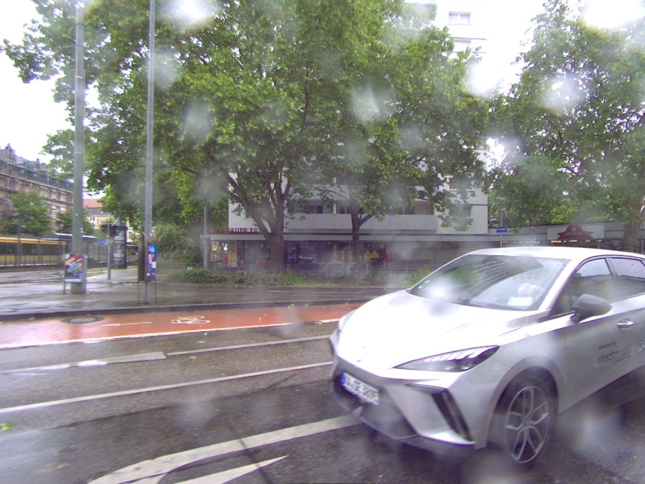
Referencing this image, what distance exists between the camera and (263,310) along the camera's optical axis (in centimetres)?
1042

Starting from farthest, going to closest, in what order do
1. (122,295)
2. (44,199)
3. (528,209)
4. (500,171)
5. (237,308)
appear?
(44,199)
(528,209)
(500,171)
(122,295)
(237,308)

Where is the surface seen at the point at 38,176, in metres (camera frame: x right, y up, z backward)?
(-55.09, 12.11, -78.80)

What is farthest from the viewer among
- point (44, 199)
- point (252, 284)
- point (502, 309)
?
point (44, 199)

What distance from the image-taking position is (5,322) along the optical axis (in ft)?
27.0

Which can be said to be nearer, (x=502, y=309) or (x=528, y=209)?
(x=502, y=309)

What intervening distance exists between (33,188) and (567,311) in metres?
84.7

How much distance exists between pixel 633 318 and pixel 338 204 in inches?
1473

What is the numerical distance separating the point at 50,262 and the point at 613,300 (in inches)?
1881

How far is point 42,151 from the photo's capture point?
77.9 feet

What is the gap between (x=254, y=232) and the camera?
3682cm

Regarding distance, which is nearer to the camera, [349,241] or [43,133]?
[43,133]

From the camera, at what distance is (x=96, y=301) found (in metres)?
10.0

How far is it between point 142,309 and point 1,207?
7886cm

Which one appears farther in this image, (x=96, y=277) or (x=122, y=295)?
(x=96, y=277)

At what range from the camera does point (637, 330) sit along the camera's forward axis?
3462 mm

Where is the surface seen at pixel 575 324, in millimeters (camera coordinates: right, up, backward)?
(1987, -618, -3048)

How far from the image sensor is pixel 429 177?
3389 cm

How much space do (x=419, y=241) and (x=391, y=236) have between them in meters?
4.26

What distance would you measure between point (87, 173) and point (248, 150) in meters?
11.2

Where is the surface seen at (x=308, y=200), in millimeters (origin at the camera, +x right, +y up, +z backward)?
(-1416, 4037, -40207)

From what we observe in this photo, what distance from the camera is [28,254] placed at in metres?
37.3

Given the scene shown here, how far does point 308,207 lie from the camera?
34.9 metres
